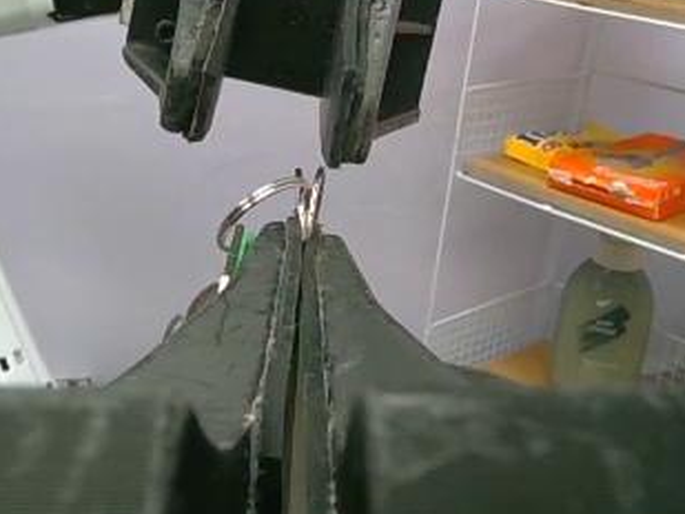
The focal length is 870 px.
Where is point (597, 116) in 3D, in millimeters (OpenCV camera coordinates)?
(261, -145, 886)

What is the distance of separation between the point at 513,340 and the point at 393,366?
34.81 inches

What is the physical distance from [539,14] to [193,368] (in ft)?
2.611

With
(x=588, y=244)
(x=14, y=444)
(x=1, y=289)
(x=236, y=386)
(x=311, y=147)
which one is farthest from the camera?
(x=588, y=244)

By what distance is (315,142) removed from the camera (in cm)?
80.4

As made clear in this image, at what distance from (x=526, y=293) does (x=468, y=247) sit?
97mm

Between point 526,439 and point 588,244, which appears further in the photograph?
point 588,244

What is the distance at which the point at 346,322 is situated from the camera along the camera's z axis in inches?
4.00

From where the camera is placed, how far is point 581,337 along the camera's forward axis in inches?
33.52

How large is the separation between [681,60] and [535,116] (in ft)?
0.510

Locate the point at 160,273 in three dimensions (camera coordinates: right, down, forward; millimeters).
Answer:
(-170, 14, 816)

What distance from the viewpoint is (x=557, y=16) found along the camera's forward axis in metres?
0.826

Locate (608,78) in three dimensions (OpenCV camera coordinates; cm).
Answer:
(26.9, -18.1, 87.0)

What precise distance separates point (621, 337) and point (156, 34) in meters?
0.711

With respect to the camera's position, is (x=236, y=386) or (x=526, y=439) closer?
(x=526, y=439)

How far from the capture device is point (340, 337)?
0.314 feet

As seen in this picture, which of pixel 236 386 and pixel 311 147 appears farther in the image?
pixel 311 147

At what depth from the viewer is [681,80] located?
0.848 metres

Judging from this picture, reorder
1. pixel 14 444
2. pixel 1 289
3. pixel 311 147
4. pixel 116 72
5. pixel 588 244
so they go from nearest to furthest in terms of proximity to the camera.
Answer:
pixel 14 444, pixel 1 289, pixel 116 72, pixel 311 147, pixel 588 244

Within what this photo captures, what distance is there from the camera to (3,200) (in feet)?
2.417

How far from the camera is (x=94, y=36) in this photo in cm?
69.6

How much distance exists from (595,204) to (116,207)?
0.410m

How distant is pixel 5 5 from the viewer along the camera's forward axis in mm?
371
